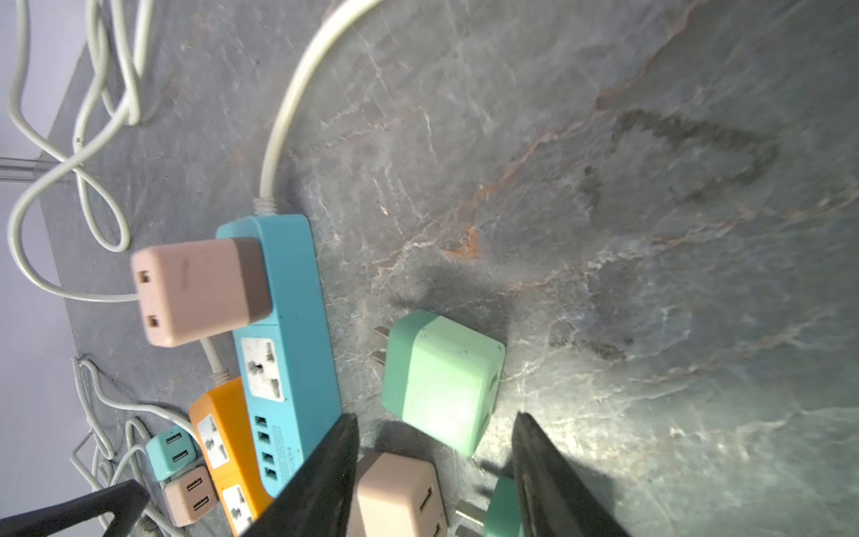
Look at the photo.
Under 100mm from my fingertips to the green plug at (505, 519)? Yes.
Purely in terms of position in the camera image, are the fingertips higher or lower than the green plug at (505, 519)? Higher.
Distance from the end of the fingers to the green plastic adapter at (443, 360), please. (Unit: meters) 0.027m.
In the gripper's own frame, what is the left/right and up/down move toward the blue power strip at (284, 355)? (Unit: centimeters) Left: 7.9cm, then down: 3.0cm.
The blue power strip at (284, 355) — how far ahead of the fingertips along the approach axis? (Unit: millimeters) 63mm.
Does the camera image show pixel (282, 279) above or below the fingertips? Above.
